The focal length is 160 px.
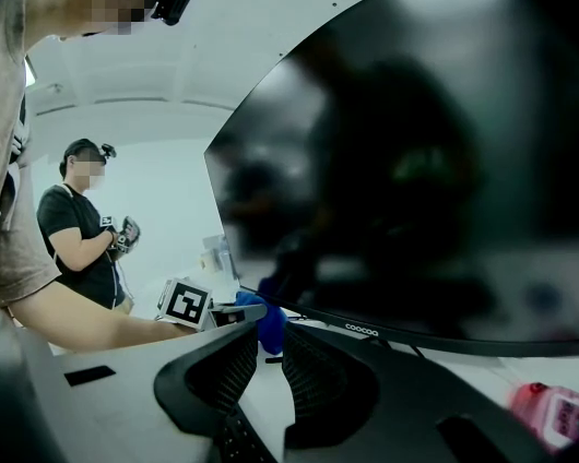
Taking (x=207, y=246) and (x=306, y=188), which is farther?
(x=207, y=246)

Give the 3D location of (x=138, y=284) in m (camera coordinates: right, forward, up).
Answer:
(-1.749, 1.404, -0.613)

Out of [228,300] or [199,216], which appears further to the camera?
[199,216]

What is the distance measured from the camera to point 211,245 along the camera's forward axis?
1173mm

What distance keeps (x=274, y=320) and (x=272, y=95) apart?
0.39 meters

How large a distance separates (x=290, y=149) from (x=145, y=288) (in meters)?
1.32

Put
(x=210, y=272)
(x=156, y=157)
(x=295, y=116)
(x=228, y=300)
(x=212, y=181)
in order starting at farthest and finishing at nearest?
(x=156, y=157)
(x=210, y=272)
(x=228, y=300)
(x=212, y=181)
(x=295, y=116)

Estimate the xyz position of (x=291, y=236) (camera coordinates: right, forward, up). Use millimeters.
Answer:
(2, 228, -7)

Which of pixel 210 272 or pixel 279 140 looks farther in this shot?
pixel 210 272

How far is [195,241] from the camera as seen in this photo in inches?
75.85

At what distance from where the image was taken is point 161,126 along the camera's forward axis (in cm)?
174.3

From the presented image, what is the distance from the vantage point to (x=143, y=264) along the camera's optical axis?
1.47 meters

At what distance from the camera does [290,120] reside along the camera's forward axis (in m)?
0.17

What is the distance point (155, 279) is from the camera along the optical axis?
1.56 metres

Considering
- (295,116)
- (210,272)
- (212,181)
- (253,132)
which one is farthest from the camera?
(210,272)

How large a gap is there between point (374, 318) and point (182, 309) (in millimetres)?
259

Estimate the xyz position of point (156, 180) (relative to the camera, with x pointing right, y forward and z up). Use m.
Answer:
(-1.652, 1.656, 0.669)

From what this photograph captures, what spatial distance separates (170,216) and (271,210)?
2085 mm

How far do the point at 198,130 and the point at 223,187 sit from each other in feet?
8.70

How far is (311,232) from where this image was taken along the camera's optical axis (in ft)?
0.66

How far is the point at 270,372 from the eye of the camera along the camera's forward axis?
0.25m

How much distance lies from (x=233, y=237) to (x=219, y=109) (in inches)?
126.98

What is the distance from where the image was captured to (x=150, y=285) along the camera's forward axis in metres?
0.95
